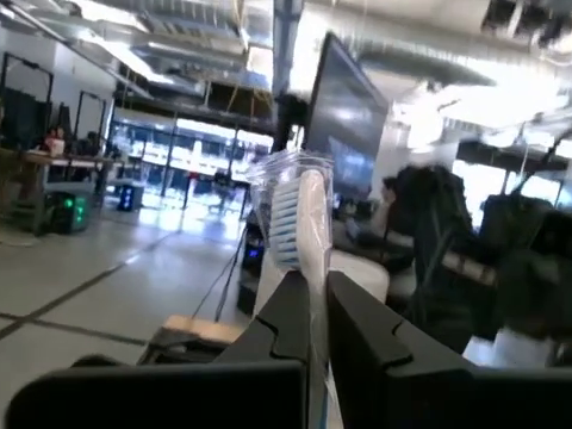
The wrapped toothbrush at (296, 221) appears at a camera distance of 104 millimetres.
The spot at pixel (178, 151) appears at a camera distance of 5105 millimetres.
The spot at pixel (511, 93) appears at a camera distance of 4304 millimetres.
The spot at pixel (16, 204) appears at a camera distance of 3814 millimetres.
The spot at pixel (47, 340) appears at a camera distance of 2026 millimetres.
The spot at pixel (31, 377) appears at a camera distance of 1703 millimetres.
